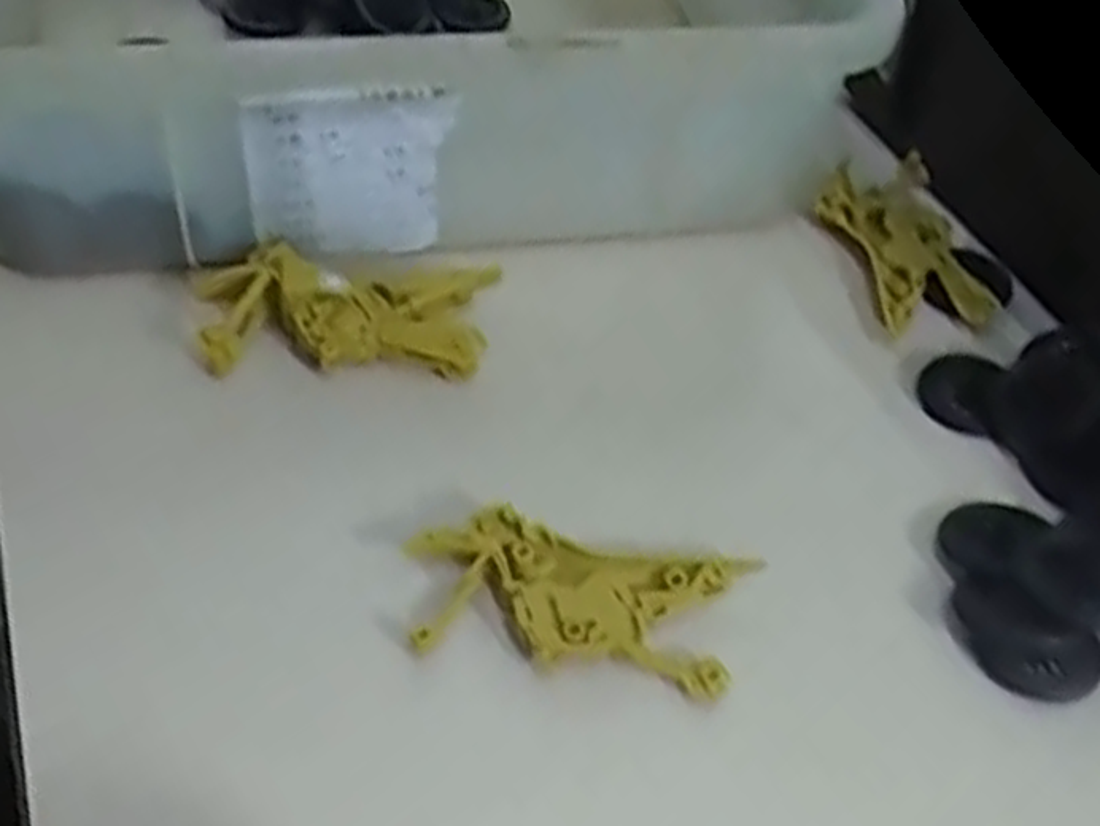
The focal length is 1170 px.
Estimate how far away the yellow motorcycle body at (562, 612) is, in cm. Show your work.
Edge pixels: (410, 538), (723, 592)
True size ≈ 9.6 cm
Apparent size = √((723 − 410)² + (592 − 538)²) = 318 px
Distance = focal length × true size / apparent size = 1170 × 9.6 / 318 = 35.3 cm
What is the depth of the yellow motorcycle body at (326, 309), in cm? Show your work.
Edge pixels: (194, 276), (496, 280)
True size ≈ 10.8 cm
Apparent size = √((496 − 194)² + (280 − 276)²) = 302 px
Distance = focal length × true size / apparent size = 1170 × 10.8 / 302 = 41.8 cm
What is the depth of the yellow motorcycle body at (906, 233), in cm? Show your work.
Edge pixels: (900, 163), (987, 323)
True size ≈ 7.5 cm
Apparent size = √((987 − 900)² + (323 − 163)²) = 182 px
Distance = focal length × true size / apparent size = 1170 × 7.5 / 182 = 48.2 cm
